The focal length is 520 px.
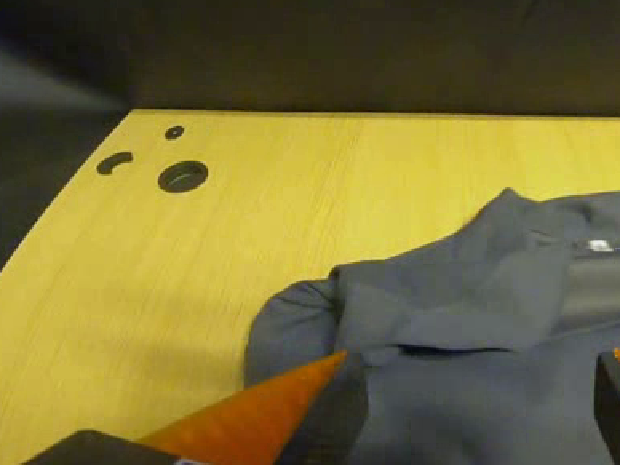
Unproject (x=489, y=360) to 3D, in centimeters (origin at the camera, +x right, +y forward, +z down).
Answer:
(10.3, 29.3, 9.3)

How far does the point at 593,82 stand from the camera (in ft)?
1.406

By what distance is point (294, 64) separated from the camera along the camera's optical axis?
48.8cm

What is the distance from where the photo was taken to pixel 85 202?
19.95 inches

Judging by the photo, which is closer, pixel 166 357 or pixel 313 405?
pixel 313 405

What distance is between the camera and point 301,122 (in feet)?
1.829

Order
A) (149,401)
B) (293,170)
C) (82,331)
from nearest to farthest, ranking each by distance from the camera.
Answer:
(149,401) → (82,331) → (293,170)

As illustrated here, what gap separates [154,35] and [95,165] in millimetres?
177

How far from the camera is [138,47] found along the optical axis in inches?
19.66

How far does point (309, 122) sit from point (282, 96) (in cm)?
4.5

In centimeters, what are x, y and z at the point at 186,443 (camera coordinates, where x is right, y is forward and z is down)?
(-3.2, 10.7, 5.5)

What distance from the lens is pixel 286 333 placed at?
34.7cm

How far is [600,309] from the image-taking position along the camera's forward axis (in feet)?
0.996

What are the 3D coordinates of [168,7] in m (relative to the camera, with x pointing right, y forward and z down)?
(-0.152, 0.441, -0.230)

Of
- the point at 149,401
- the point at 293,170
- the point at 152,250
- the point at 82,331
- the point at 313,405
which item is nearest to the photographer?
the point at 313,405

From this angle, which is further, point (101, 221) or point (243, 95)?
point (243, 95)

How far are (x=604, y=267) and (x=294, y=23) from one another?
0.357m

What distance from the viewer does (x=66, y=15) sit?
18.25 inches

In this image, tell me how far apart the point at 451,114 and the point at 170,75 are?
12.51 inches

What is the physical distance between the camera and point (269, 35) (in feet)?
1.501

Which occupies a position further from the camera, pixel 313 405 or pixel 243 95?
pixel 243 95

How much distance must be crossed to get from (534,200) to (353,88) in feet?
0.742

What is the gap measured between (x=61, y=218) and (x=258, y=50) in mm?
283
